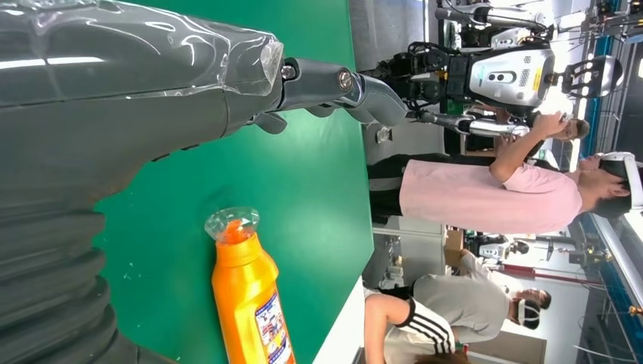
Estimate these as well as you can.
what is distance of the spot at pixel (404, 340) to the camera
In cm, please. Number only.
=> 118.8
Can you tell how far the spot at pixel (395, 332) is from the camera in cm? Number only.
=> 119.4
Estimate the real-world distance between the spot at pixel (404, 340) and the spot at pixel (395, 332). In cm, please. Number only.
=> 4.1
